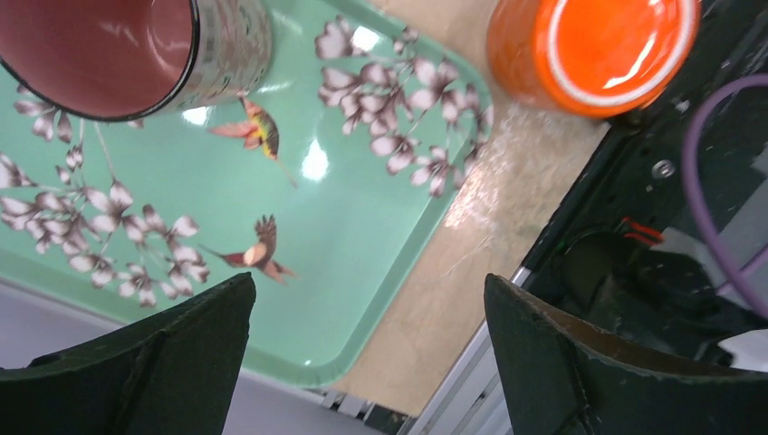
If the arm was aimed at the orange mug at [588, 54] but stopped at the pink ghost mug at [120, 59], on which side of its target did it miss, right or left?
Left.
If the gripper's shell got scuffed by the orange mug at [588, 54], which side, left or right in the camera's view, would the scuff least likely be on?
Left.
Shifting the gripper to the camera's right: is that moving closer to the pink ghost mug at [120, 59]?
No.
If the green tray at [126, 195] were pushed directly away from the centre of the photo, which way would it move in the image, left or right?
Left.
